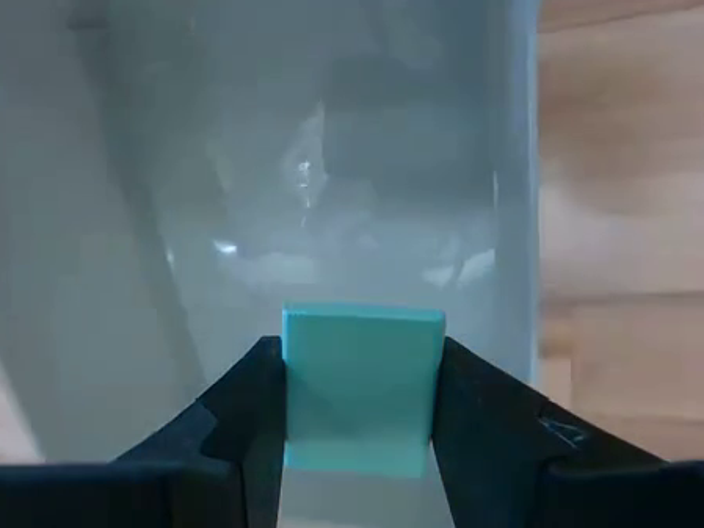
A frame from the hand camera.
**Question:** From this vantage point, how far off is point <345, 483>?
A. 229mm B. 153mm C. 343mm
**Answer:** A

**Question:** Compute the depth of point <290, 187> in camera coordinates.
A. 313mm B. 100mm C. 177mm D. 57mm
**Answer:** C

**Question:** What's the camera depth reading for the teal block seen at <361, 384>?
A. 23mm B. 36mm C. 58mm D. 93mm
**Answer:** D

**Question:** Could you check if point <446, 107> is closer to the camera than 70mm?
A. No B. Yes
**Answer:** A

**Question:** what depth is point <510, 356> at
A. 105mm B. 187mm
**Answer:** B

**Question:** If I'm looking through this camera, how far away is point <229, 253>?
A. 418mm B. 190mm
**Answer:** B

